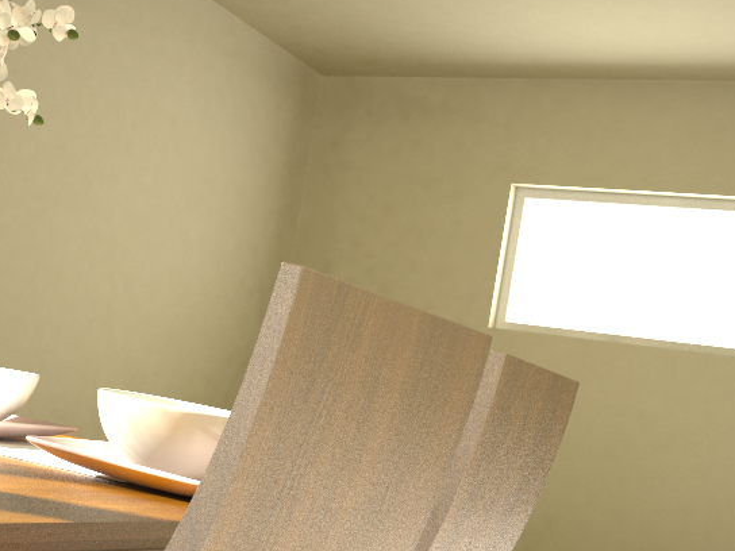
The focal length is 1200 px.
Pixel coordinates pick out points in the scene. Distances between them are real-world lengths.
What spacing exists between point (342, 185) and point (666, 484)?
105 inches

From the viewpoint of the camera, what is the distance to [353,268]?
7.35 metres

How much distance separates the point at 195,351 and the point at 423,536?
5.51 metres

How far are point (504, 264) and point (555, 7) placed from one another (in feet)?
5.50

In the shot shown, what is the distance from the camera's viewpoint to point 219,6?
6.62 metres

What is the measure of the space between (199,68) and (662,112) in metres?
2.53

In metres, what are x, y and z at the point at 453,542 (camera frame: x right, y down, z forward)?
(0.10, 0.30, 1.35)

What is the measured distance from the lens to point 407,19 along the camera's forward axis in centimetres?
638

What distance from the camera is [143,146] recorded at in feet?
20.1

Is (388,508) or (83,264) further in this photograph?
(83,264)

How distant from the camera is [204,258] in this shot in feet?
22.0

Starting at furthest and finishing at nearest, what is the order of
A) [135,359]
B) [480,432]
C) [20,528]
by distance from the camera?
[135,359] → [480,432] → [20,528]

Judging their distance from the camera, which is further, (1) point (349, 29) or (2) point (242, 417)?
(1) point (349, 29)

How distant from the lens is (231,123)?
683 centimetres

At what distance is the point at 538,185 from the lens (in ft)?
22.8

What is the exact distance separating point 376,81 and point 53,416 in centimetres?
305

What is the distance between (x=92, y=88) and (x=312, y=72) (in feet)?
6.89

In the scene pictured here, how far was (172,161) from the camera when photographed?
6357mm

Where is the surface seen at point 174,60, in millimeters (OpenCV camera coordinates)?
(-1007, -1122, 6306)

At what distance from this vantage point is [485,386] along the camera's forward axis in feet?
4.25

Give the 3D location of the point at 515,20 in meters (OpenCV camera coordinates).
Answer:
(0.74, -1.27, 6.15)

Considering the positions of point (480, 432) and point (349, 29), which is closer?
point (480, 432)

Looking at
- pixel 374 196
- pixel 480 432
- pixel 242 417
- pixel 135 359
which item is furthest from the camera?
pixel 374 196
